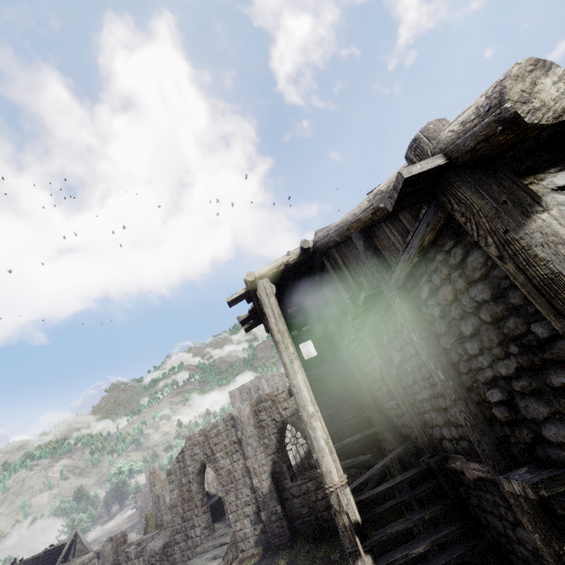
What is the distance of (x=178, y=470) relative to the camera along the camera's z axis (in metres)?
19.5

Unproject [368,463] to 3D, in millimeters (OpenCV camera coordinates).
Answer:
(3544, 7470, 11633)

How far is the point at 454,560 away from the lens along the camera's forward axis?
4.54 m

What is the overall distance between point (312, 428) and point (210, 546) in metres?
16.5

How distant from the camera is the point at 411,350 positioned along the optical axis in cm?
518

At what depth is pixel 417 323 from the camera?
4414 millimetres

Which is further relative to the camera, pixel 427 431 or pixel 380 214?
pixel 427 431

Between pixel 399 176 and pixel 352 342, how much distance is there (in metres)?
5.99

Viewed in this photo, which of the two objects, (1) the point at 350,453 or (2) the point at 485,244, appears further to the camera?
(1) the point at 350,453

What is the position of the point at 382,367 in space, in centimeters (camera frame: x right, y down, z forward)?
(234, 199, 659)

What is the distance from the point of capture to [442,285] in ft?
12.0

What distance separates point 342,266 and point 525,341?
4.63 m

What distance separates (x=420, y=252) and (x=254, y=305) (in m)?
6.98

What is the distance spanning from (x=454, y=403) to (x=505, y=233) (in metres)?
2.71

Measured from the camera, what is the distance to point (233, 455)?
58.9 feet

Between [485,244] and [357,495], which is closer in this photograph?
[485,244]

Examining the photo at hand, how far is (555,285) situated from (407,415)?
495 centimetres

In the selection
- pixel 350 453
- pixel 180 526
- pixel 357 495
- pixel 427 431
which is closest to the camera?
pixel 427 431

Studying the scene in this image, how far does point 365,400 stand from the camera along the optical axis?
8.96 meters

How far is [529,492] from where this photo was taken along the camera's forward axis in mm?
2648

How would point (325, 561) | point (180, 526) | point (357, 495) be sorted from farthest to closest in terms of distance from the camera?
point (180, 526), point (357, 495), point (325, 561)

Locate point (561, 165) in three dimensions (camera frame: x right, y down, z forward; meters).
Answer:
(2.70, -1.13, 2.73)

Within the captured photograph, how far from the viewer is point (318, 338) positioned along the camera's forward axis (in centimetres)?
1184
